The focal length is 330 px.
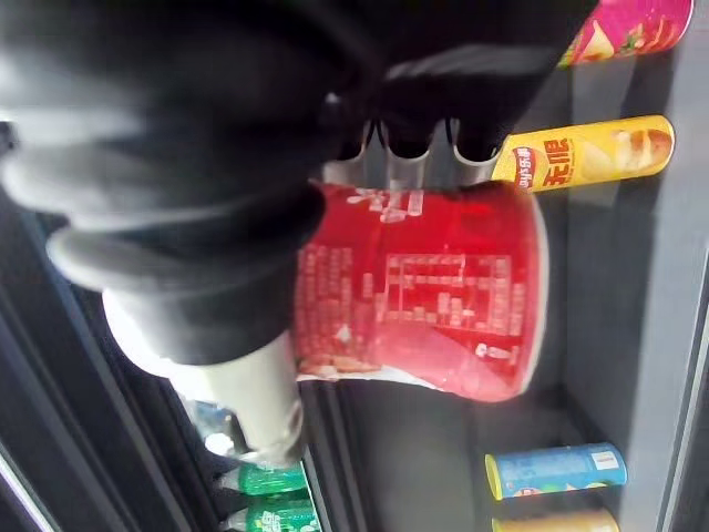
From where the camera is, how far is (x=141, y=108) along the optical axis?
0.041 m

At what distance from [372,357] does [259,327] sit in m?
0.037

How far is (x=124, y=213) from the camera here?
0.161ft

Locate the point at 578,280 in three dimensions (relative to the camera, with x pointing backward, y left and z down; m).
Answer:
(-0.555, -0.388, 0.002)

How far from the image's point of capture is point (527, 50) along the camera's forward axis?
6.3cm

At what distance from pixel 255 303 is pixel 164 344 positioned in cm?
1.9

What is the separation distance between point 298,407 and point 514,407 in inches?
28.94

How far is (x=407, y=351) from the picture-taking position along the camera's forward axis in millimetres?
90

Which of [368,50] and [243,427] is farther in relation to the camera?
[243,427]

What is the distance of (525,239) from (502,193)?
0.056 feet

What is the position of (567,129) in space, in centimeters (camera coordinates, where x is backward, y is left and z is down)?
(-34.5, -23.0, -15.5)

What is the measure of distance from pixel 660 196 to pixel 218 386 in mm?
501

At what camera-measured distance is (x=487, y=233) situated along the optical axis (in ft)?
0.287

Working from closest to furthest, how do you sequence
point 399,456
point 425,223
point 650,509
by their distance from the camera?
point 425,223 → point 650,509 → point 399,456

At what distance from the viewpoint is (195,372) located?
6.9cm

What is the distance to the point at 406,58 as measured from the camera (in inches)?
2.37

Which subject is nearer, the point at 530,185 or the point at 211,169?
the point at 211,169

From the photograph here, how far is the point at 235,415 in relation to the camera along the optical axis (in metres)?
0.076

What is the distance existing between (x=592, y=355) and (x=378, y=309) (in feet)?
2.038

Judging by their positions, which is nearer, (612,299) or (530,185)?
(530,185)

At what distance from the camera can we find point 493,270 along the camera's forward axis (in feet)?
0.279

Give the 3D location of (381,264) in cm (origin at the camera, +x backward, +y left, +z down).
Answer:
(-9.0, -1.0, -0.4)

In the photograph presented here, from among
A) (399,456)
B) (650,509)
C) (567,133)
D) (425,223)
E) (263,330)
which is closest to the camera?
(263,330)
